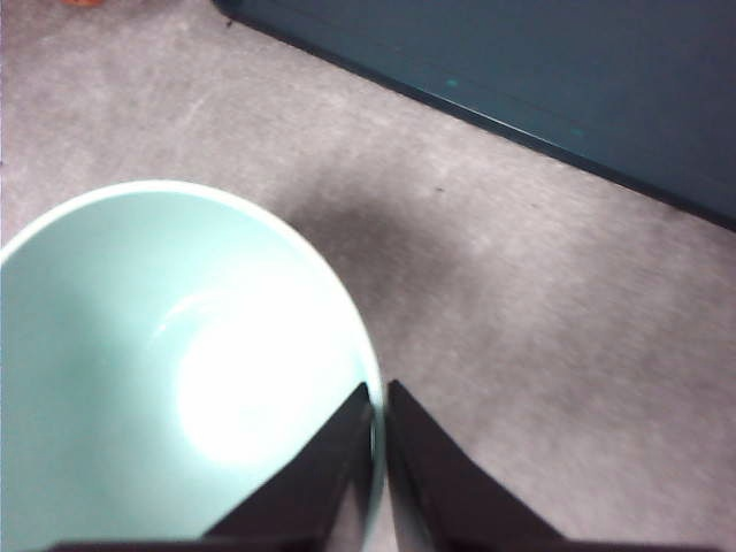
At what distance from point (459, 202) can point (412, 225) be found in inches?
0.75

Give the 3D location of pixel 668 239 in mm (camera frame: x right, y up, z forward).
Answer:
(97, 12, 173)

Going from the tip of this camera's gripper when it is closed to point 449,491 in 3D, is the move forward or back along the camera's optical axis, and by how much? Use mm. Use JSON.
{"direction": "back", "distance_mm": 47}

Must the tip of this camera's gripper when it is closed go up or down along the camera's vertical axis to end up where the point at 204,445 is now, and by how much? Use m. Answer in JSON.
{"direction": "down", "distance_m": 0.027}

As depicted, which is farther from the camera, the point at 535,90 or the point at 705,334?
the point at 535,90

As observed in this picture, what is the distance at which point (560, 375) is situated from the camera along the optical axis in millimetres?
172

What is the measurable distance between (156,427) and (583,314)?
146 millimetres

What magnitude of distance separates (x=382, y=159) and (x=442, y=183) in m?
0.025

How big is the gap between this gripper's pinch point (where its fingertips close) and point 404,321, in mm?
64

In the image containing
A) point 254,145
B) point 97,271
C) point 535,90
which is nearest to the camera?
point 97,271

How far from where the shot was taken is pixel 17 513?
0.142 metres

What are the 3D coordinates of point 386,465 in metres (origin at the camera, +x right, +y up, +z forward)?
(0.002, -0.042, 0.115)

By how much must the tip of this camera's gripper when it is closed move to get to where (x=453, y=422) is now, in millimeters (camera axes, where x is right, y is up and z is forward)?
(25, -20, 52)

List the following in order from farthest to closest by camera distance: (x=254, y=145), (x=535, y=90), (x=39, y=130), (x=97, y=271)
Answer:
1. (x=39, y=130)
2. (x=254, y=145)
3. (x=535, y=90)
4. (x=97, y=271)

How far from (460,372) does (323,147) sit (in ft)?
0.328

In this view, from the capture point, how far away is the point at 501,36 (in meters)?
0.193

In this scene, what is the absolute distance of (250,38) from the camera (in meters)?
0.218

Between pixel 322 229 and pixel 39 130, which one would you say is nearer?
pixel 322 229

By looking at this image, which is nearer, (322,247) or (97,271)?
(97,271)

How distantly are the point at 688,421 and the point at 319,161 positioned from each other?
155 mm

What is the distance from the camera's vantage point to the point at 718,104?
174mm

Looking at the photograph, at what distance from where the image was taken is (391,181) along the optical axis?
0.640 feet

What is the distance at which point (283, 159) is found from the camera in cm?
20.5

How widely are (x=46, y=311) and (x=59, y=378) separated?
0.023m

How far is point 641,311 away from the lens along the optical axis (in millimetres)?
171

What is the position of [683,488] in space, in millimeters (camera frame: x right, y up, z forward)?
(94, -66, 160)

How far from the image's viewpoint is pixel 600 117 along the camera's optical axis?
0.593 feet
